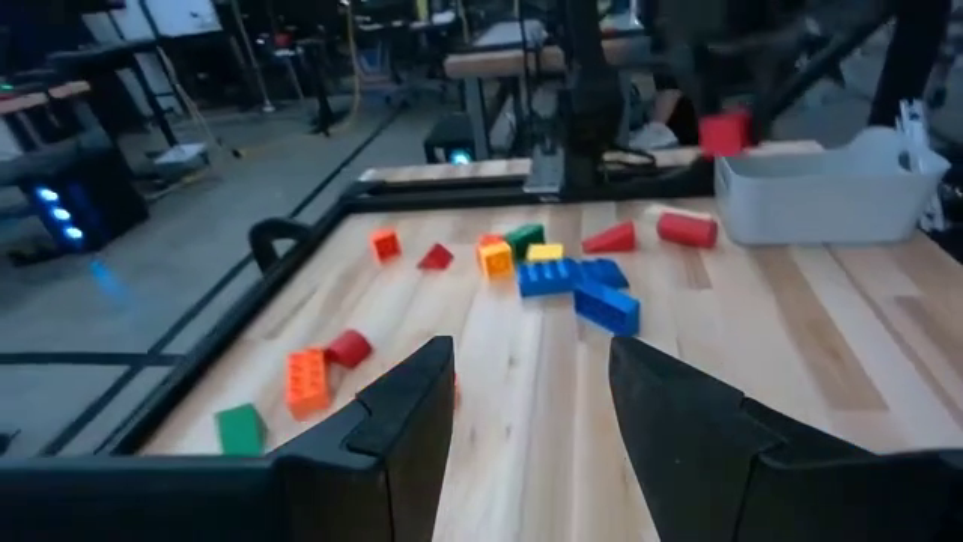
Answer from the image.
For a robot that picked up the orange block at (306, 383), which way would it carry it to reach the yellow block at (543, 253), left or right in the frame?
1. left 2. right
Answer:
2.
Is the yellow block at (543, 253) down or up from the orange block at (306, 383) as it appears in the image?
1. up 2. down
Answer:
1.
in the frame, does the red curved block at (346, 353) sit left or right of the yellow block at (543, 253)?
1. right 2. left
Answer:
2.
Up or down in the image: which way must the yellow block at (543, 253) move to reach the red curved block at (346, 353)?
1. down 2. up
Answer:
1.
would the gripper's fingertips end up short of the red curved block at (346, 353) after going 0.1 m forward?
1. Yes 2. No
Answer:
1.
